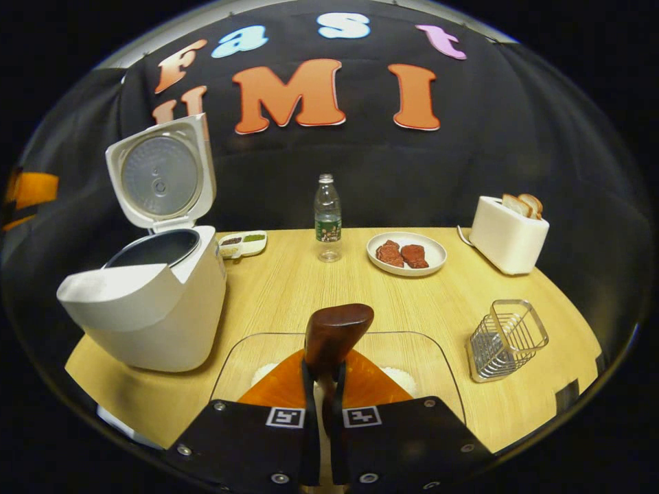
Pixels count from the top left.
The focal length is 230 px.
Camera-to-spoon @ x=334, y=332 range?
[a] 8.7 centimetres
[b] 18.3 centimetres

a

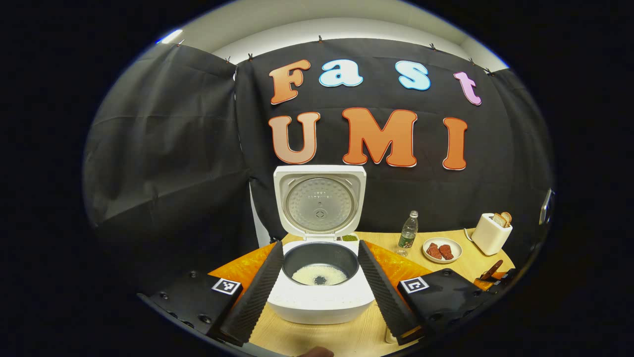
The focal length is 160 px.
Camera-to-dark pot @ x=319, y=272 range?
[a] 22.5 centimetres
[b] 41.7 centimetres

b

